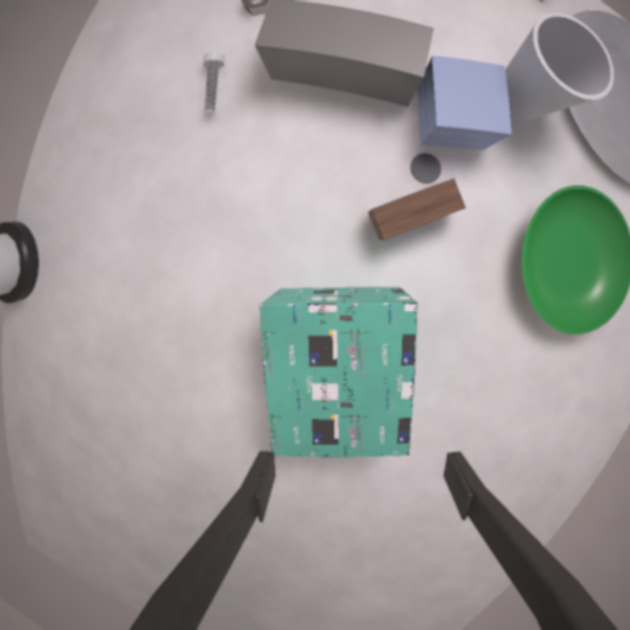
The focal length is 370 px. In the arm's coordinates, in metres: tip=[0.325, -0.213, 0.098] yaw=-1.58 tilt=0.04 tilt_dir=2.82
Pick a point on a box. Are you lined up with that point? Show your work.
Box: at (339, 370)
Going straight down, the gripper lands at: (355, 385)
Offset right in the image ≈ -0.011 m
Offset up in the image ≈ 0.010 m
Image right, in the arm's axes = (cos(yaw), sin(yaw)) = (cos(-1.58), sin(-1.58)) = (-0.009, -1.000)
Image up, in the arm's axes = (-sin(yaw), cos(yaw)) = (1.000, -0.009)
Move = offset right × image right + offset up × image up = -0.011 × (-0.009, -1.000) + 0.010 × (1.000, -0.009) = (0.010, 0.011) m
Target = tip + move = (0.325, -0.213) + (0.010, 0.011) = (0.335, -0.202) m
Length of the move = √(0.010² + 0.011²) = 0.015 m
Lined up (within 0.02 m)? 0.015 < 0.02, so yes
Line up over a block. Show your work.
Block: at (416, 209)
Going straight down, the gripper lands at: (355, 385)
Offset right in the image ≈ 0.041 m
Offset up in the image ≈ 0.114 m
Image right, in the arm's axes = (cos(yaw), sin(yaw)) = (cos(-1.58), sin(-1.58)) = (-0.009, -1.000)
Image up, in the arm's axes = (-sin(yaw), cos(yaw)) = (1.000, -0.009)
Move = offset right × image right + offset up × image up = 0.041 × (-0.009, -1.000) + 0.114 × (1.000, -0.009) = (0.114, -0.042) m
Target = tip + move = (0.325, -0.213) + (0.114, -0.042) = (0.439, -0.255) m
Length of the move = √(0.114² + (-0.042)²) = 0.121 m
Already lined up (within 0.02 m)? 0.121 ≥ 0.02, so no
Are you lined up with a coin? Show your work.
Coin: at (425, 168)
Going straight down, the gripper lands at: (355, 385)
Offset right in the image ≈ 0.055 m
Offset up in the image ≈ 0.152 m
Image right, in the arm's axes = (cos(yaw), sin(yaw)) = (cos(-1.58), sin(-1.58)) = (-0.009, -1.000)
Image up, in the arm's axes = (-sin(yaw), cos(yaw)) = (1.000, -0.009)
Move = offset right × image right + offset up × image up = 0.055 × (-0.009, -1.000) + 0.152 × (1.000, -0.009) = (0.152, -0.056) m
Target = tip + move = (0.325, -0.213) + (0.152, -0.056) = (0.477, -0.269) m
Length of the move = √(0.152² + (-0.056)²) = 0.162 m
Lined up (within 0.02 m)? 0.162 ≥ 0.02, so no
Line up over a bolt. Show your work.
Bolt: at (214, 67)
Going straight down, the gripper lands at: (355, 385)
Offset right in the image ≈ -0.119 m
Offset up in the image ≈ 0.240 m
Image right, in the arm's axes = (cos(yaw), sin(yaw)) = (cos(-1.58), sin(-1.58)) = (-0.009, -1.000)
Image up, in the arm's axes = (-sin(yaw), cos(yaw)) = (1.000, -0.009)
Move = offset right × image right + offset up × image up = -0.119 × (-0.009, -1.000) + 0.240 × (1.000, -0.009) = (0.241, 0.117) m
Target = tip + move = (0.325, -0.213) + (0.241, 0.117) = (0.566, -0.096) m
Length of the move = √(0.241² + 0.117²) = 0.268 m
Already lined up (within 0.02 m)? 0.268 ≥ 0.02, so no
